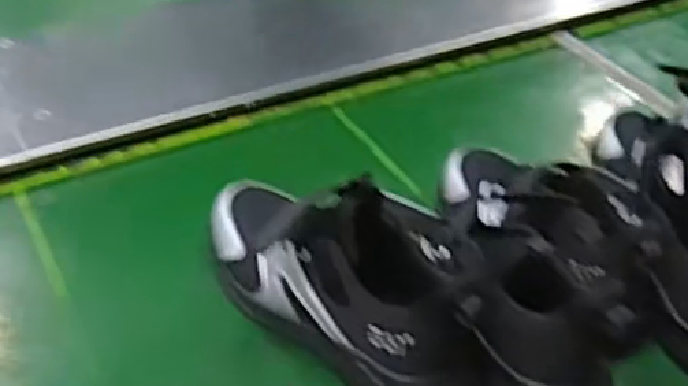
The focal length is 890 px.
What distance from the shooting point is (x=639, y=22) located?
1174 millimetres

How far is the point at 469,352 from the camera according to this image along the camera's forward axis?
2.131ft

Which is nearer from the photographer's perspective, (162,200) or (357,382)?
(357,382)

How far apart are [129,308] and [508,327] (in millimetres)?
333

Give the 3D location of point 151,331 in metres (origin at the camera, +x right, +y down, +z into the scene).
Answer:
(-0.166, 0.120, 0.759)

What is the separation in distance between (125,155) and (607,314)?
0.503 metres

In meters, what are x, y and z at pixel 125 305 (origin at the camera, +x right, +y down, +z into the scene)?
(-0.192, 0.099, 0.771)

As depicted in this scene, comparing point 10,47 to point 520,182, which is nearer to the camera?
point 520,182

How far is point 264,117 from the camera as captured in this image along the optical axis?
93.9 centimetres

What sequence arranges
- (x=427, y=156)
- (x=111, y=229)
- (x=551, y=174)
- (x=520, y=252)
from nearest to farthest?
1. (x=520, y=252)
2. (x=551, y=174)
3. (x=111, y=229)
4. (x=427, y=156)

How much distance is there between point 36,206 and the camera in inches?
32.22

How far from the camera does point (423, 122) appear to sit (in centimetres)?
102.5

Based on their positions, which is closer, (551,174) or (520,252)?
(520,252)

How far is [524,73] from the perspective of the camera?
104.0cm

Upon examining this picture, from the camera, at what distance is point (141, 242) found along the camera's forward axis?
823mm

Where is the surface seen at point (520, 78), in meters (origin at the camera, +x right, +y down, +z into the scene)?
(0.203, -0.132, 1.040)

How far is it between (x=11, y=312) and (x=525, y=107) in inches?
24.14

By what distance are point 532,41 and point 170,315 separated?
59.9cm

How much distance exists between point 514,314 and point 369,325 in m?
0.101

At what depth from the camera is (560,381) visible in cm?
63.2

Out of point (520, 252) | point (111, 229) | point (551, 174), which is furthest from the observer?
point (111, 229)

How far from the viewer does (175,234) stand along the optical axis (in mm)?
836

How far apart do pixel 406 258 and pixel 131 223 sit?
311mm
